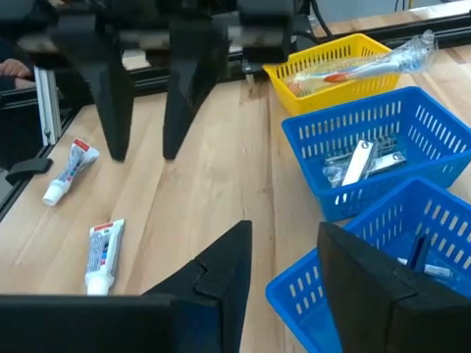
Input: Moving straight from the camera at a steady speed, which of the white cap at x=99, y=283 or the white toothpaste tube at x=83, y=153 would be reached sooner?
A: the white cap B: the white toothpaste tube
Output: A
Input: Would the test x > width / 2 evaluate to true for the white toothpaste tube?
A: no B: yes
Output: A
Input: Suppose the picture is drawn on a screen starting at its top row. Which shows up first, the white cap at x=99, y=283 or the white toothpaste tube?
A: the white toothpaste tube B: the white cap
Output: A
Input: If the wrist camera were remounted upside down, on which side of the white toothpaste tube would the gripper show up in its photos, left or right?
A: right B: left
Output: B
